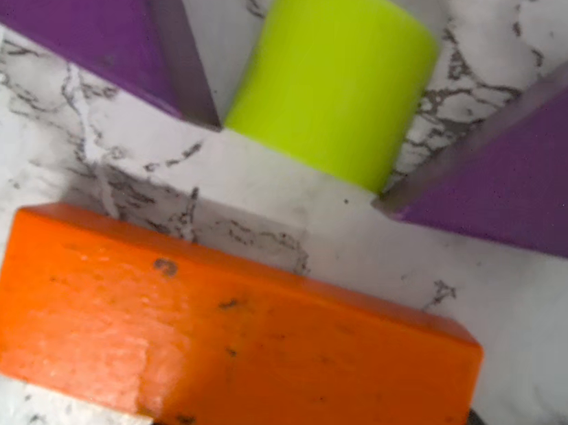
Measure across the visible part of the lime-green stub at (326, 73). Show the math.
Actual size ~ 3.2 cm
Opposite edges: (257, 45), (416, 110)
Size in pixels = sqrt((416 - 257)**2 + (110 - 45)**2) = 172 px
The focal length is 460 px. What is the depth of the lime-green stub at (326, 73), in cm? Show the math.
Depth = focal length * actual size / size in pixels = 460 * 3.2 / 172 = 8.6 cm
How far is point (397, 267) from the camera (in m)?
0.097
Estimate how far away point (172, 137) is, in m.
0.098
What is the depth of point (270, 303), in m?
0.082
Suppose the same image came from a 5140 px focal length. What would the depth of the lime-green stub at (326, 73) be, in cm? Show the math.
Depth = focal length * actual size / size in pixels = 5140 * 3.2 / 172 = 95.6 cm
